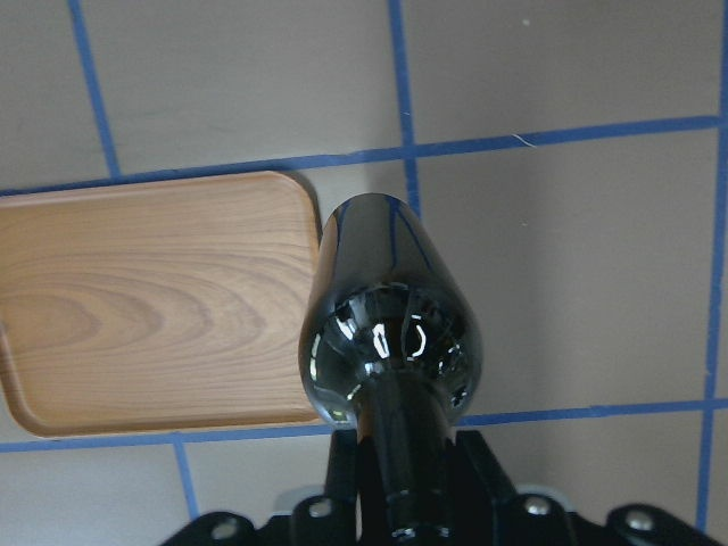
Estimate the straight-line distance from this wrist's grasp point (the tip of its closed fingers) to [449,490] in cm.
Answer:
2.9

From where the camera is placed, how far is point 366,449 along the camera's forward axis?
0.15m

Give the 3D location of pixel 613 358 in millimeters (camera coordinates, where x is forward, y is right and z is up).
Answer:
(459, 214, -73)

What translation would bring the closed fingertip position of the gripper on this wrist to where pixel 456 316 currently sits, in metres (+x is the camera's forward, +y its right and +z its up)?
(0.040, 0.022, 0.042)

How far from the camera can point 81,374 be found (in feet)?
1.59

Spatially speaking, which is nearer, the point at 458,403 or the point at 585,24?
the point at 458,403

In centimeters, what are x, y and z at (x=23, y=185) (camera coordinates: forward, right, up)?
(44.3, -28.9, 7.5)

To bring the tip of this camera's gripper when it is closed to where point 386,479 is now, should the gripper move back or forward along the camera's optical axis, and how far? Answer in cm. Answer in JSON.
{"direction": "back", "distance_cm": 2.4}

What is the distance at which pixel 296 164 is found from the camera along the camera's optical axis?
1.404ft

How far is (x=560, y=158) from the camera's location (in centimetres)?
41.8

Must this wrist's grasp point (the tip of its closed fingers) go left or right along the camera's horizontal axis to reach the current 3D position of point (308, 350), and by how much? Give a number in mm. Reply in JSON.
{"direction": "left", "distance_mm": 35}

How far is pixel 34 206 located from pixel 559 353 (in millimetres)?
466

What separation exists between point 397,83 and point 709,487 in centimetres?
46.1

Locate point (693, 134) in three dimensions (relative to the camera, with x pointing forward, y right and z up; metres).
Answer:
(0.408, 0.253, 0.109)

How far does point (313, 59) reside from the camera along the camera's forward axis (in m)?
0.41

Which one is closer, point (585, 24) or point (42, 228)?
point (585, 24)

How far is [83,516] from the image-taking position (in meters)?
0.53

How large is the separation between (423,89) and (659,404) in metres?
0.34

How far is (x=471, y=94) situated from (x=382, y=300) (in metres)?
0.27

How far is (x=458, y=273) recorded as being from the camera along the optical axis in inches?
17.54

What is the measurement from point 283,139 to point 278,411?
243 millimetres

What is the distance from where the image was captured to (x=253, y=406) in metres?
0.48

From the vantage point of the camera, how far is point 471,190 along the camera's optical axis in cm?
42.7

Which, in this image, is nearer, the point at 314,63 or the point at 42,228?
the point at 314,63

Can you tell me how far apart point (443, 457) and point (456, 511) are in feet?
0.07

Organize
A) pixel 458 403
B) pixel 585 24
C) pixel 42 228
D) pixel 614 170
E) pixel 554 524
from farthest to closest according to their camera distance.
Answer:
pixel 42 228
pixel 614 170
pixel 585 24
pixel 458 403
pixel 554 524

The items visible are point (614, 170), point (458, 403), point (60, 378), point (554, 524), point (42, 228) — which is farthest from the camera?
point (60, 378)
